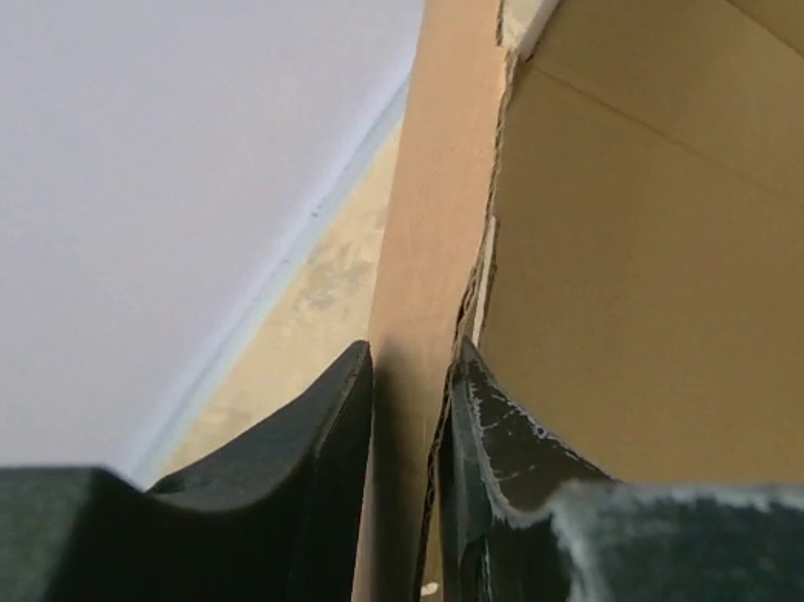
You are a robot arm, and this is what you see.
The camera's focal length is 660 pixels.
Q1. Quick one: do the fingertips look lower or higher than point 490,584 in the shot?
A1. higher

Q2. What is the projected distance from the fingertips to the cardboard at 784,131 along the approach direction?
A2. 16.6 cm

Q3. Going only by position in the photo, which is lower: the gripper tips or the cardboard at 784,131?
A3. the gripper tips

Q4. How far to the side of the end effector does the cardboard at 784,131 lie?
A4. 17.0 cm right

